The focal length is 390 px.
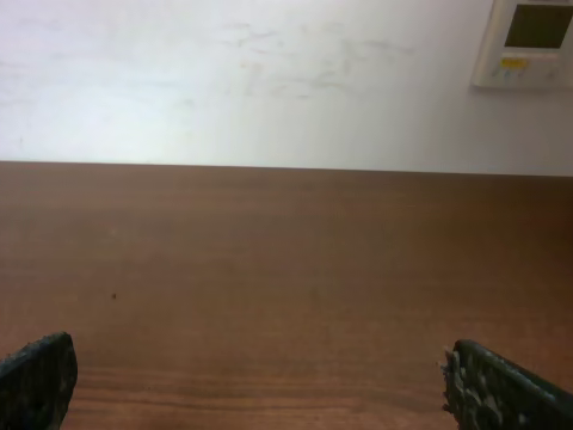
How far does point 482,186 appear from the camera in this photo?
0.617 m

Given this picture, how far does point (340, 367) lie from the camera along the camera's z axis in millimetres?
300

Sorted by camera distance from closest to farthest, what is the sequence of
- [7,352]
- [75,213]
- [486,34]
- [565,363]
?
[7,352] → [565,363] → [75,213] → [486,34]

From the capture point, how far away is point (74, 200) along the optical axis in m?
0.496

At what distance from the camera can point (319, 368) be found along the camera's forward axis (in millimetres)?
297

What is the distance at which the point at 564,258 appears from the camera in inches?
17.94

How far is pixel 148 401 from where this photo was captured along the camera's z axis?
10.25 inches

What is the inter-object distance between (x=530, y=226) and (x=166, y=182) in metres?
0.499

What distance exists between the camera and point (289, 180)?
1.928 feet

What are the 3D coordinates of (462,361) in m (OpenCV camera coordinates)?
(0.040, 0.033, 0.090)

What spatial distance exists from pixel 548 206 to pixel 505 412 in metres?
0.601

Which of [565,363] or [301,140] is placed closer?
[565,363]

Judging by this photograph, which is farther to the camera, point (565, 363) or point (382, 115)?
point (382, 115)

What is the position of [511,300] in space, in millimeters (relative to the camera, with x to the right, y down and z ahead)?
(217, 83, 385)

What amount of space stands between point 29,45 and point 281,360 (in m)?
0.538

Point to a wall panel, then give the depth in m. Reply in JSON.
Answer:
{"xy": [549, 42], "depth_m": 0.568}

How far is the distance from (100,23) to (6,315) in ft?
1.301

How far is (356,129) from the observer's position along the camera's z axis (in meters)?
0.611
